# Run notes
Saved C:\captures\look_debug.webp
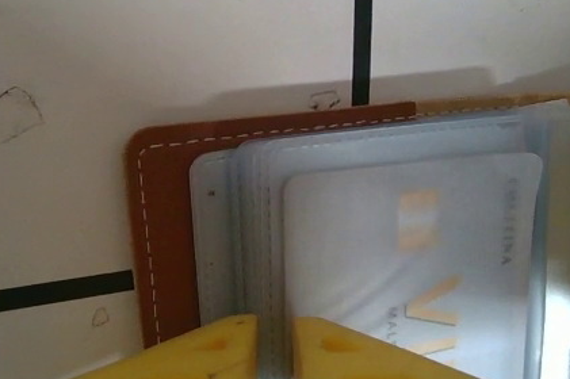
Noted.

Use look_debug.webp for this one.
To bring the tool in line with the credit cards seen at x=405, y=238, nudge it right.
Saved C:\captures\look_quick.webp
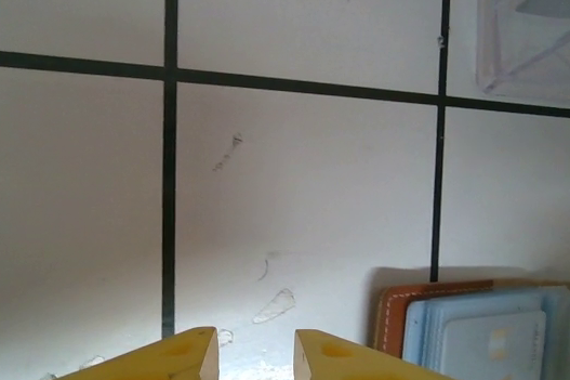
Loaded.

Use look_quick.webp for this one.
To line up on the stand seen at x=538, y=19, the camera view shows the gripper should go up.
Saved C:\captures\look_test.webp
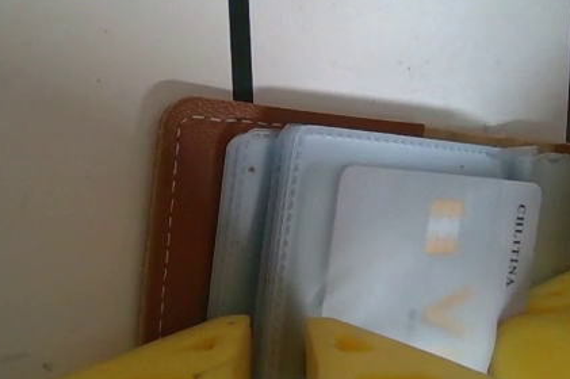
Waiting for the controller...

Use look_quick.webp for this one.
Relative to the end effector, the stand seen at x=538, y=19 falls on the right.
